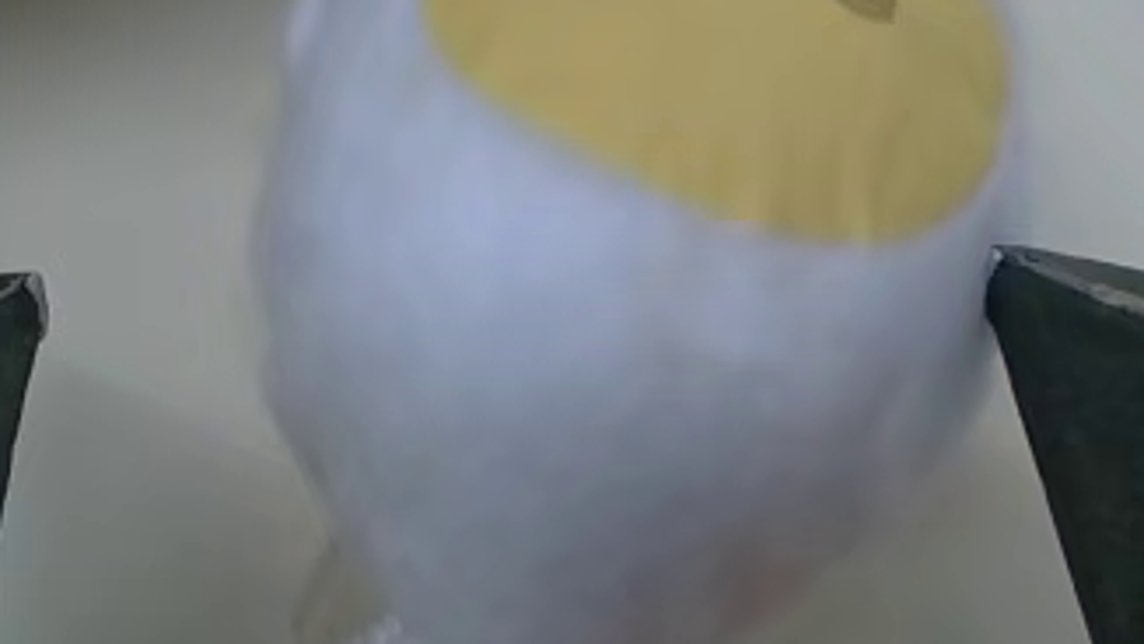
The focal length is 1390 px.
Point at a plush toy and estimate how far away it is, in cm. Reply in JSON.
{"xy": [638, 197], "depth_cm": 8.8}
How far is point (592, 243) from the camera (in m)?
0.09
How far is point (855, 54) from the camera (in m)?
0.10
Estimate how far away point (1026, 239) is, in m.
0.14
